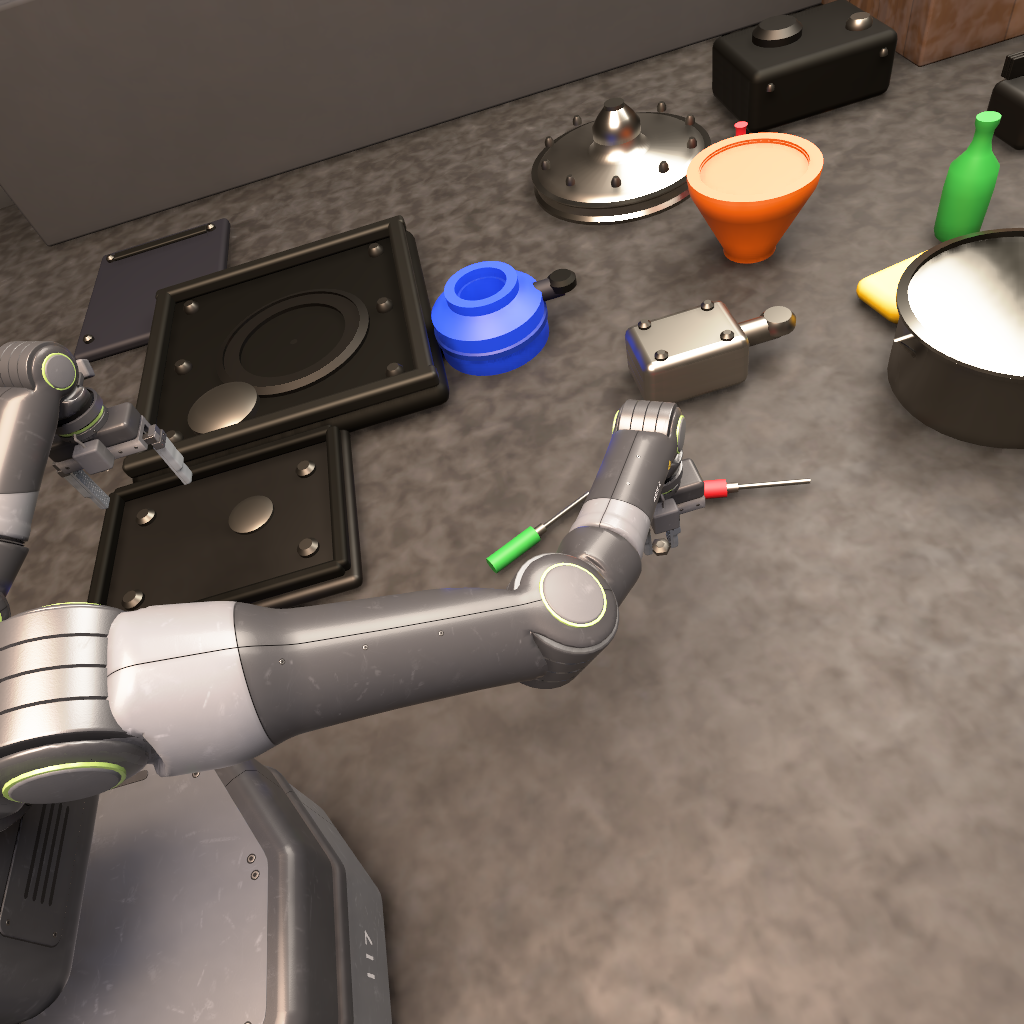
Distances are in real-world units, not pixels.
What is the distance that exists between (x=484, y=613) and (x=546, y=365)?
915 mm

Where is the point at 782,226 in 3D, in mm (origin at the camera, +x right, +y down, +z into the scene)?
(498, -525, 1361)

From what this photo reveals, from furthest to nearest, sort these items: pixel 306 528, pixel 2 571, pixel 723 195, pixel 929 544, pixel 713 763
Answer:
pixel 723 195 → pixel 306 528 → pixel 929 544 → pixel 713 763 → pixel 2 571

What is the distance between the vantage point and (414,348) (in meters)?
1.374

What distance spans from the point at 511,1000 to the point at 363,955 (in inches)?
6.74

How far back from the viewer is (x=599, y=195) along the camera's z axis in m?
1.620

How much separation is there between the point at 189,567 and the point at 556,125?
1.504m

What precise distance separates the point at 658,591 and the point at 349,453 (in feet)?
2.006

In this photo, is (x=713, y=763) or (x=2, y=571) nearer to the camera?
(x=2, y=571)

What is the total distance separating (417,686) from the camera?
1.731 ft

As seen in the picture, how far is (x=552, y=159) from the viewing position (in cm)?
175.1

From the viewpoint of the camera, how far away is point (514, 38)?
6.561 ft

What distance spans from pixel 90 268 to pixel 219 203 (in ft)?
1.293

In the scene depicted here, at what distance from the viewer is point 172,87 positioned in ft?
6.316

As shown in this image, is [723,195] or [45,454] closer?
[45,454]

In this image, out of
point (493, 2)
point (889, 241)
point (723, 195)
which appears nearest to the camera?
point (723, 195)

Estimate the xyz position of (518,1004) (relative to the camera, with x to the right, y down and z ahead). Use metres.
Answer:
(0.007, 0.520, 0.782)

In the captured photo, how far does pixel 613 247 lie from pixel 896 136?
0.676 m

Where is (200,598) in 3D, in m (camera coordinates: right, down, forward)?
(-0.497, 0.138, 1.181)

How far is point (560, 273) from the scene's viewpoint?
4.595 feet

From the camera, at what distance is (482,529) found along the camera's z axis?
3.888 ft

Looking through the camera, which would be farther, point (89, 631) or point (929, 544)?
point (929, 544)

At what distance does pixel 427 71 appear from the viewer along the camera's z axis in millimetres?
2017
